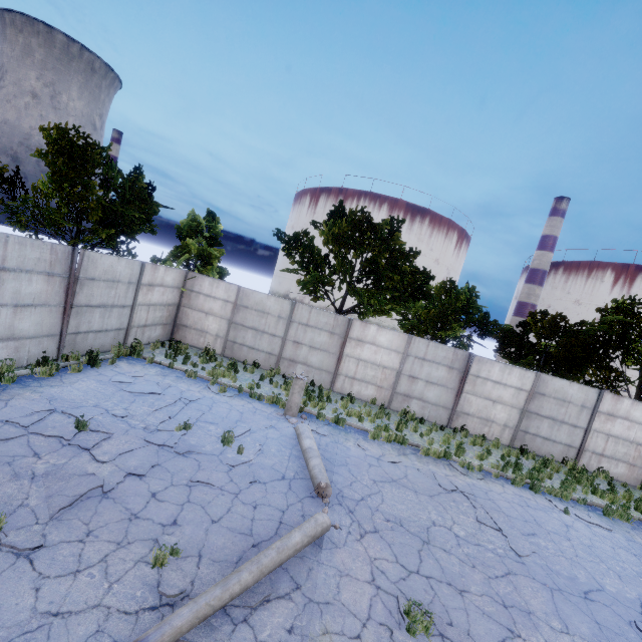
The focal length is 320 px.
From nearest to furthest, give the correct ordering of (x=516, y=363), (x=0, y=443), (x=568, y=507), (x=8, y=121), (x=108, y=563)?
1. (x=108, y=563)
2. (x=0, y=443)
3. (x=568, y=507)
4. (x=516, y=363)
5. (x=8, y=121)

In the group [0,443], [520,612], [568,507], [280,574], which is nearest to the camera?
[280,574]

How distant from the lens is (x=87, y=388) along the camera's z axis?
9.12 metres

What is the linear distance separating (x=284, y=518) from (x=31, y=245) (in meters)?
9.75

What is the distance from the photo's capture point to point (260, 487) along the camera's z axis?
709cm

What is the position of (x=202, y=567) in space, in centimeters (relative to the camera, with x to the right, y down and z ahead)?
(-179, 372, 484)

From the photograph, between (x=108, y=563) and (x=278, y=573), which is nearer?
(x=108, y=563)

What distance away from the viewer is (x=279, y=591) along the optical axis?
4.82 metres

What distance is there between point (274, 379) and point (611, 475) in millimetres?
15889

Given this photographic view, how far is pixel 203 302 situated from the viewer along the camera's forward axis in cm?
1639

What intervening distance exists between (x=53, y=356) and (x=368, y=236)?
13.7m

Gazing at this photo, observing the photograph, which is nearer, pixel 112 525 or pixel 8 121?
pixel 112 525

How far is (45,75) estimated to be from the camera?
71.4 m

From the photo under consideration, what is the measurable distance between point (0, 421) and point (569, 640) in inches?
454

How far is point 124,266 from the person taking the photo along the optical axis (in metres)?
12.1

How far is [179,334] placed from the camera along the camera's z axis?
1662 centimetres

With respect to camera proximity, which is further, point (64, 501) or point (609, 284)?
point (609, 284)

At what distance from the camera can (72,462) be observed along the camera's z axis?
6223 millimetres

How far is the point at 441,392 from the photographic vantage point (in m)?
15.2

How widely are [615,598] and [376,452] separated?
592 cm

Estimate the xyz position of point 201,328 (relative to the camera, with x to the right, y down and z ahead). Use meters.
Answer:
(-6.15, 0.39, 16.47)

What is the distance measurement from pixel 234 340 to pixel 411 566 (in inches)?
489

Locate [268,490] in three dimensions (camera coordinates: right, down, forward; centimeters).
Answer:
(-116, 372, 707)
